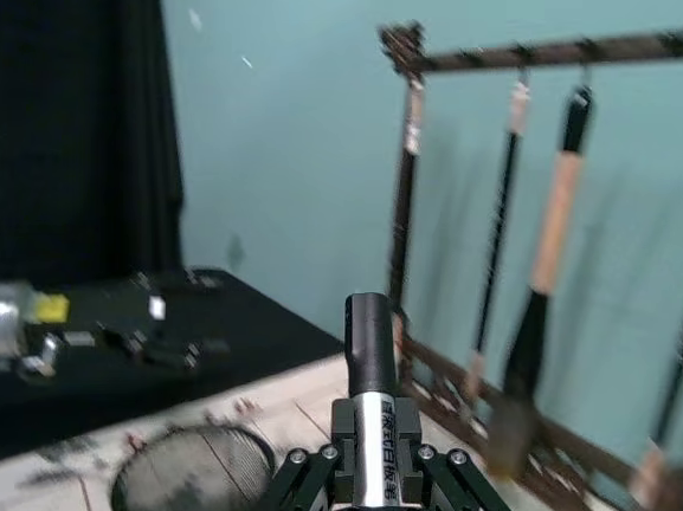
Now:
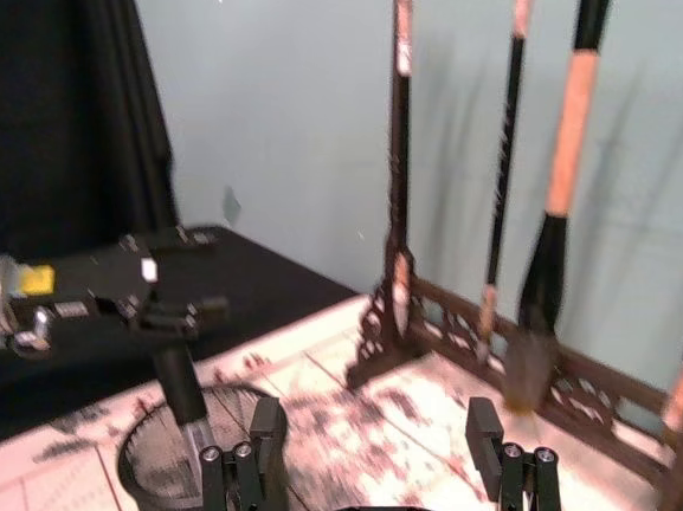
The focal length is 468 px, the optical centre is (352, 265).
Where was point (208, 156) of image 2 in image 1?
[219, 204]
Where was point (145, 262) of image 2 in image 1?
[153, 299]
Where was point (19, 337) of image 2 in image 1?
[27, 362]
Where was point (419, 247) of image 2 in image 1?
[415, 310]
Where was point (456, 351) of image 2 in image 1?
[441, 413]
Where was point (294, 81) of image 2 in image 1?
[309, 144]
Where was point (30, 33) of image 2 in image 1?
[69, 78]
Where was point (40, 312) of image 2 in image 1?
[50, 339]
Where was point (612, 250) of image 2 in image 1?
[593, 328]
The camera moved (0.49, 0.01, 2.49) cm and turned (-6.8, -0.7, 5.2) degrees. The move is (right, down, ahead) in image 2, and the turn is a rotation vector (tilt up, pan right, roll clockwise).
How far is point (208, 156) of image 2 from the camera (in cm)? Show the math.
Same point in image 1: (219, 204)
Lens distortion: small
Corrected for the turn = (219, 204) rotated by (6.8, 0.7, -5.2) degrees = (215, 159)
Disparity in x = 215 - 208 = 7 px, too small to triangulate
Depth by eye ≈ 84.3 cm
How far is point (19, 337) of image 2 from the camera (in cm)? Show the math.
Same point in image 1: (27, 362)
Lens distortion: small
Corrected for the turn = (27, 362) rotated by (6.8, 0.7, -5.2) degrees = (49, 332)
Disparity in x = 49 - 19 = 30 px
Pixels from centre = 49 - 352 = -303 px
Depth = (focal length * move right - pixels from centre * move ahead) / disparity = (468 * 0.49 - (-303) * 2.49) / 30 = (229.32 - (-754.47)) / 30 = 983.79 / 30 = 32.8 cm
